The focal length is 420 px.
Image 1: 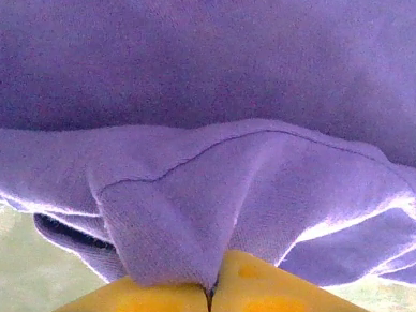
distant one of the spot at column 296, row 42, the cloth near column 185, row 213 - The spot at column 296, row 42.
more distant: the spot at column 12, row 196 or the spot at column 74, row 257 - The spot at column 74, row 257.
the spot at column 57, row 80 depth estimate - 128 millimetres.
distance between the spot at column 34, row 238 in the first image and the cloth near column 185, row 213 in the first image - 124 millimetres.
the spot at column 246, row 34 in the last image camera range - 127 millimetres.
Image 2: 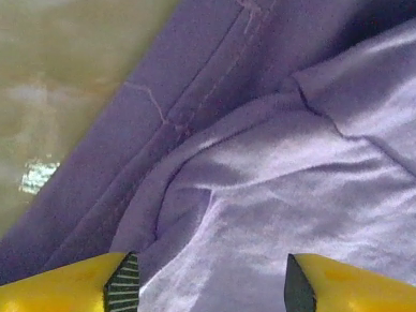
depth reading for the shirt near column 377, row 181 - 118 millimetres.
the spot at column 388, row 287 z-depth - 75 millimetres.
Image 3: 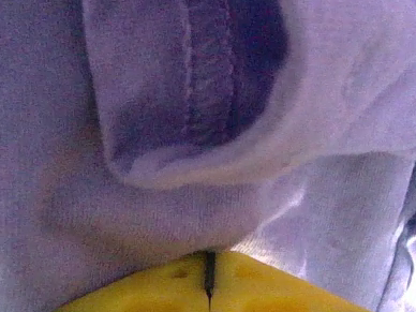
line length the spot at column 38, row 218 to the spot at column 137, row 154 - 19 millimetres.
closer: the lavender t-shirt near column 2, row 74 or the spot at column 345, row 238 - The lavender t-shirt near column 2, row 74.
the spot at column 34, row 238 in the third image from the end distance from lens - 193 millimetres.
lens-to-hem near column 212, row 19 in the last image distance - 65 millimetres.
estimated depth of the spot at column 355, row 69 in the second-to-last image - 101 millimetres.
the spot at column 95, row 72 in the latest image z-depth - 64 millimetres.
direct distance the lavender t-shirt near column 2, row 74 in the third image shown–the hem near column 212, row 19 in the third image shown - 32 millimetres.
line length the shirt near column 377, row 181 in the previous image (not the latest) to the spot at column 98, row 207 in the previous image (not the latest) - 78 millimetres.
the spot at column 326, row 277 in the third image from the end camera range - 195 millimetres.
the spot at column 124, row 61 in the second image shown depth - 101 millimetres.
